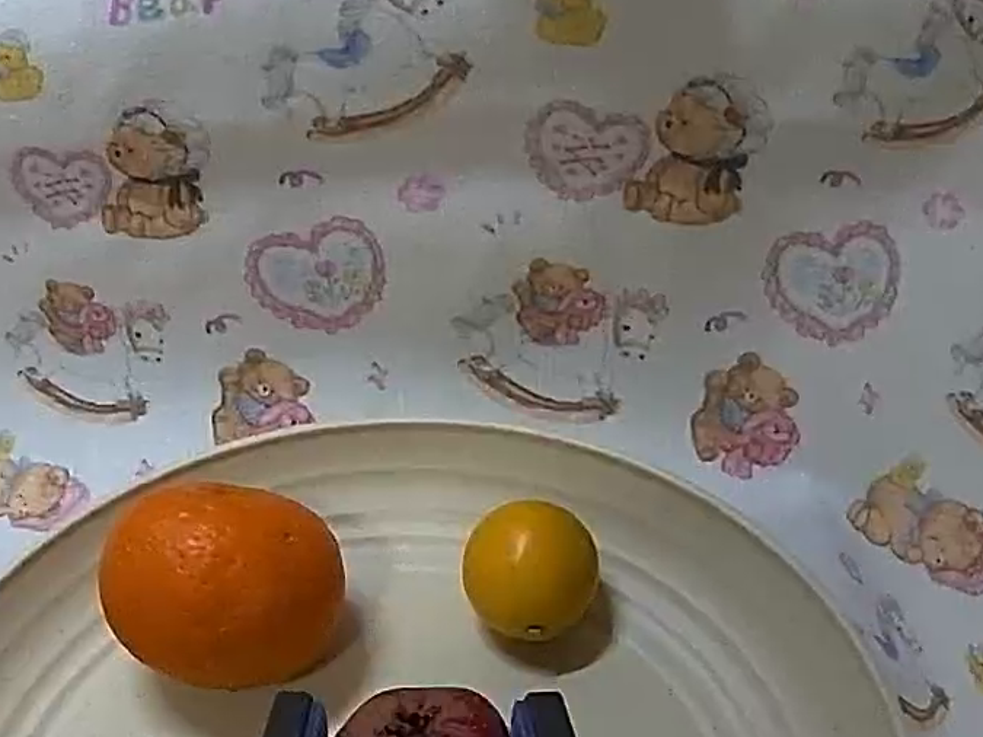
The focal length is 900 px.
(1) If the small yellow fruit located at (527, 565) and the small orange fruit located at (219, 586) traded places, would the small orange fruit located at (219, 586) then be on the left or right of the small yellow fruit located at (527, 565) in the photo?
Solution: right
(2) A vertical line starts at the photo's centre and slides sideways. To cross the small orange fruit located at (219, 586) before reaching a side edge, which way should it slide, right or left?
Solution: left
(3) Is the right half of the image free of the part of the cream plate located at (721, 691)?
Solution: no
